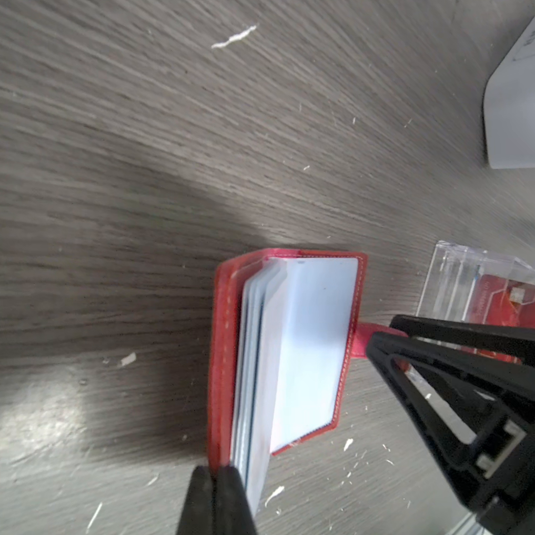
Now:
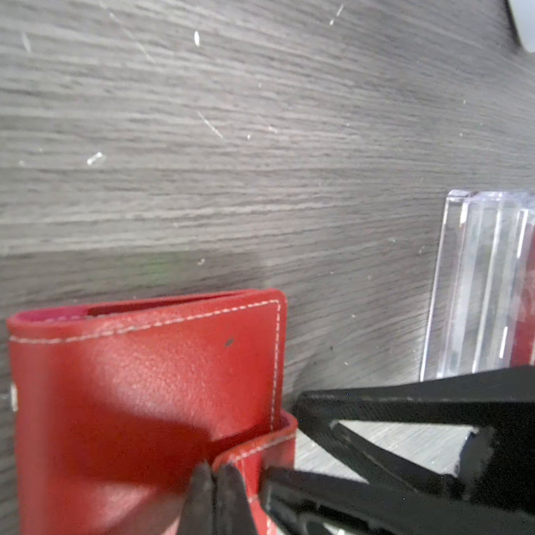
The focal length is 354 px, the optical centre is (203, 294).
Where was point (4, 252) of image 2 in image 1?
[267, 200]
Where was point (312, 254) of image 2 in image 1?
[372, 252]
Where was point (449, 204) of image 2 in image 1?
[437, 248]
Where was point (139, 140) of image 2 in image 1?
[323, 163]
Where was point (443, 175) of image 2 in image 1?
[437, 229]
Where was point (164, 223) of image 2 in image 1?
[321, 209]
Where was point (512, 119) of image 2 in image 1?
[476, 207]
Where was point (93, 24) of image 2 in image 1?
[322, 103]
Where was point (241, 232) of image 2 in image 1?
[347, 226]
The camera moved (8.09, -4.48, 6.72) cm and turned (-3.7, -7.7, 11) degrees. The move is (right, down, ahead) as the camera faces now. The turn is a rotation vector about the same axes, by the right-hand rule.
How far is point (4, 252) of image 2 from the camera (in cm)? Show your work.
Same point in image 1: (267, 200)
Lens distortion: small, but non-square pixels can throw off triangulation
Estimated depth ≈ 7.6 cm
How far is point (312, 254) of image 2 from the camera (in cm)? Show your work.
Same point in image 1: (372, 252)
Lens distortion: small
With the camera's turn undone = (372, 252) rotated by (3.7, 7.7, -11) degrees = (422, 185)
Parallax in x = 422 - 312 = 110 px
Pixels from centre = 422 - 203 = 219 px
Depth = (focal length · move right - pixels from centre · move ahead) / parallax = (354 · 8.09 - 219 · 6.72) / 110 = (2863.86 - 1471.68) / 110 = 1392.18 / 110 = 12.7 cm
